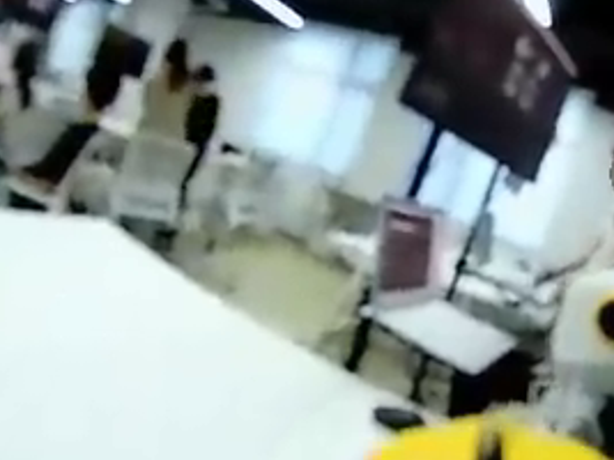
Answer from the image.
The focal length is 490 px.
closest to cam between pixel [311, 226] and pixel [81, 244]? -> pixel [81, 244]
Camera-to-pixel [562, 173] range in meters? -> about 3.96 m
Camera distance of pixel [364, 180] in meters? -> about 4.91 m
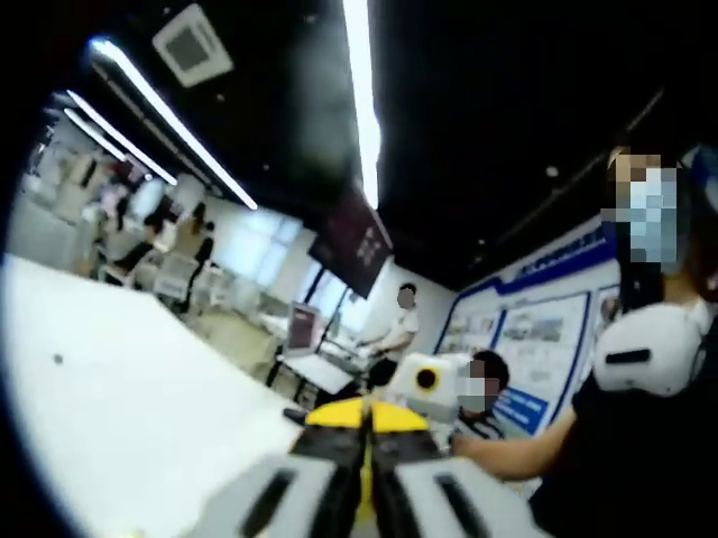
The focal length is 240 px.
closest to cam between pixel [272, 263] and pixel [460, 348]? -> pixel [460, 348]
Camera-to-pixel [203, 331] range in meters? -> about 2.47 m
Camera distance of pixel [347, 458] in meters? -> about 0.06 m
